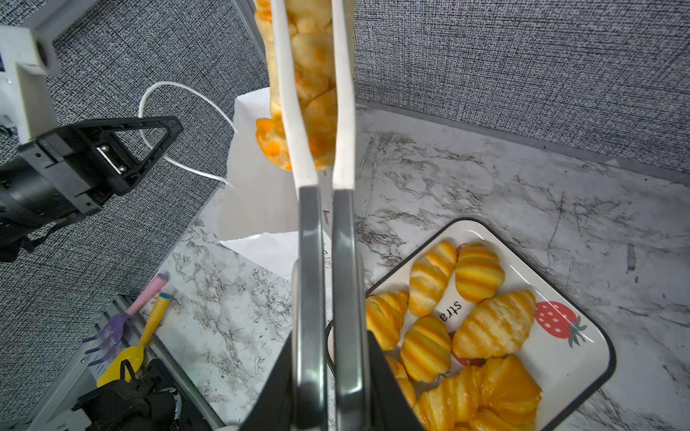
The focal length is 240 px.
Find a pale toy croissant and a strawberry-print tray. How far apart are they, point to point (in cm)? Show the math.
Pale toy croissant: pixel (432, 268), depth ≈ 40.2 cm
Strawberry-print tray: pixel (566, 353), depth ≈ 34.2 cm
Offset across the image ≈ 19.4 cm
Depth offset = 40.2 − 34.2 = 6.0 cm
Distance = √(offset across the image² + depth offset²) = √(19.4² + 6.0²) = 20.3 cm
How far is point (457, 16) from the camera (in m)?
0.421
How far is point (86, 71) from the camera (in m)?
0.445
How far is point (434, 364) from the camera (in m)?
0.346
